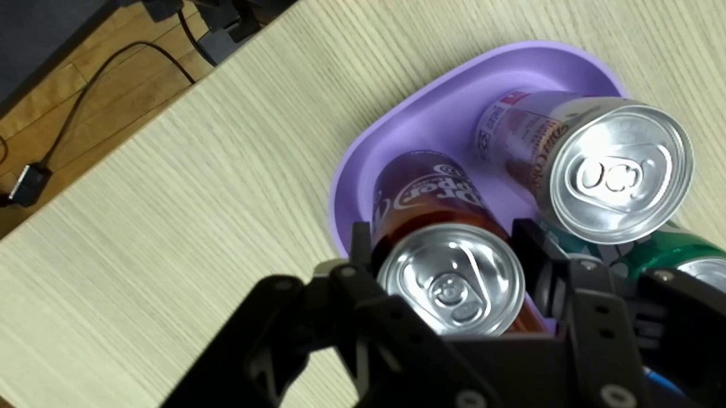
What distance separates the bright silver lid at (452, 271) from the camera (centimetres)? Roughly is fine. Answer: Around 15 centimetres.
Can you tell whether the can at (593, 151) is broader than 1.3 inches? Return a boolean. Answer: True
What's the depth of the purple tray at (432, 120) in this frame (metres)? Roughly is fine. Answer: 0.25 metres from the camera.
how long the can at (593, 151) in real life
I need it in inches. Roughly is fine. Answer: Somewhere around 4 inches.
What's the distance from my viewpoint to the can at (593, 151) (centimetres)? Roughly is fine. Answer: I'd say 15 centimetres.
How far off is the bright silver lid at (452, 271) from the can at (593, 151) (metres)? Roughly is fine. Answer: About 0.07 metres, straight-line.
